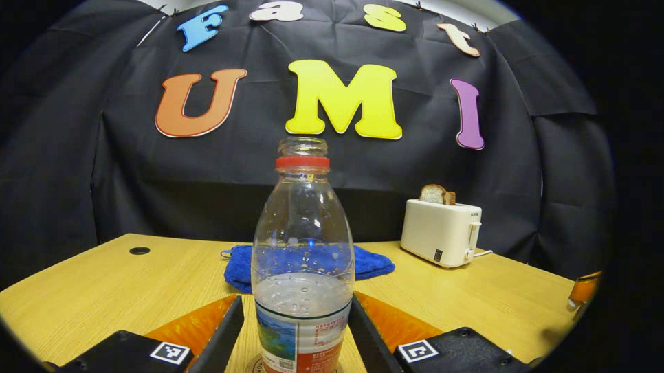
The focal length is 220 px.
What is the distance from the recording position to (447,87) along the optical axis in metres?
0.63

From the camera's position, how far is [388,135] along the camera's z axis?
612 mm

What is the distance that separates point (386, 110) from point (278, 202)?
608mm

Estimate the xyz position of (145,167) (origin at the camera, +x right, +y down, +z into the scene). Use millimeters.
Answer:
(-528, -78, 456)

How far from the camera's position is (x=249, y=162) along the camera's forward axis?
54.2 cm

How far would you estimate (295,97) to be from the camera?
584 millimetres

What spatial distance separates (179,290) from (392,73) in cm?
84.6

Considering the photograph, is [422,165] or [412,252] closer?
[412,252]

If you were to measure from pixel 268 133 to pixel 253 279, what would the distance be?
20.78 inches

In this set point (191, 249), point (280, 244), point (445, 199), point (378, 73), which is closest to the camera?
point (280, 244)

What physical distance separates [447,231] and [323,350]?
432mm

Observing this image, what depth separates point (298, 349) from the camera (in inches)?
3.53

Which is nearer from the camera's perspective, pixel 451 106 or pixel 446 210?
pixel 446 210

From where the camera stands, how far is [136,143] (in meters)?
0.45

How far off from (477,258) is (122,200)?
42.55 inches

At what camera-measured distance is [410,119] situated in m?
0.62

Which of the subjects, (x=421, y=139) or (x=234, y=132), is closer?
(x=234, y=132)

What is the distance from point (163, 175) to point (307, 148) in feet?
1.89

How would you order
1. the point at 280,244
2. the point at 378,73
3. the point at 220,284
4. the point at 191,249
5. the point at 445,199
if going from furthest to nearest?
the point at 378,73
the point at 445,199
the point at 191,249
the point at 220,284
the point at 280,244

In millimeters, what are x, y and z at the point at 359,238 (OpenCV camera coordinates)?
(86, 174, 627)

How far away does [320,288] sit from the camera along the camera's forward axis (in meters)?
0.10

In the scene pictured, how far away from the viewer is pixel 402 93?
0.62 m

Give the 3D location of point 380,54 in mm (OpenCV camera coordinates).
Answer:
(191, -530, 626)
